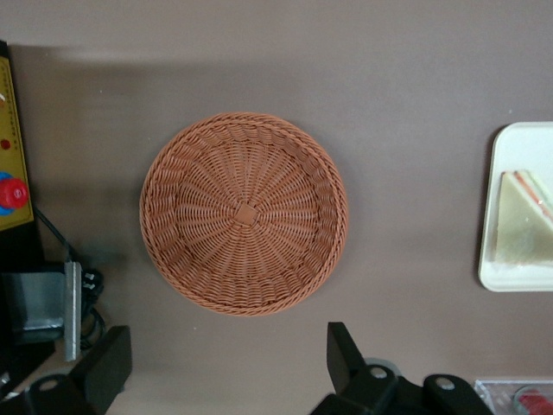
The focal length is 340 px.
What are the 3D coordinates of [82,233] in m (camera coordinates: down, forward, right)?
(0.035, 0.536, -0.316)

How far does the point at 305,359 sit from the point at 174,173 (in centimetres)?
38.2

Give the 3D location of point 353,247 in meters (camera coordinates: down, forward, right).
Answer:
(0.058, 0.540, 0.121)

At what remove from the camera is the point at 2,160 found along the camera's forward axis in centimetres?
45.4

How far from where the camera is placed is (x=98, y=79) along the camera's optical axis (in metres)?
0.489

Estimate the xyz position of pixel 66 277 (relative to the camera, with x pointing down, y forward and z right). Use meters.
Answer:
(0.093, 0.472, -0.302)

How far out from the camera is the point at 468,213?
0.528 metres

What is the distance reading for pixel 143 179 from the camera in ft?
1.700

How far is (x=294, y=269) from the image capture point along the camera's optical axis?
521 millimetres

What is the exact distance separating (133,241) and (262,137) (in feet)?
0.882

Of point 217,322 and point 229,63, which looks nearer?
point 229,63

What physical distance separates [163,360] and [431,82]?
0.625 metres

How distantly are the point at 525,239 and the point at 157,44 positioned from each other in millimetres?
638

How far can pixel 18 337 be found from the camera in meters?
0.485

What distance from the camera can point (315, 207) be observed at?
1.664 feet

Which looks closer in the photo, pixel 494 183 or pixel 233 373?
pixel 494 183

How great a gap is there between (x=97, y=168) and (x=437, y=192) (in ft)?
1.739

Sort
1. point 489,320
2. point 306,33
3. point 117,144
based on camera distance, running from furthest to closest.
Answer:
point 489,320, point 117,144, point 306,33

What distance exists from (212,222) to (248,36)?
0.277m

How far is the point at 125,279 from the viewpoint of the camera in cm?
55.2

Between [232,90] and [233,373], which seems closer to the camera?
[232,90]

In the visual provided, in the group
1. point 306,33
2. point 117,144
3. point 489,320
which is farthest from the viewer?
point 489,320

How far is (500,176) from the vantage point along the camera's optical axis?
1.681 ft
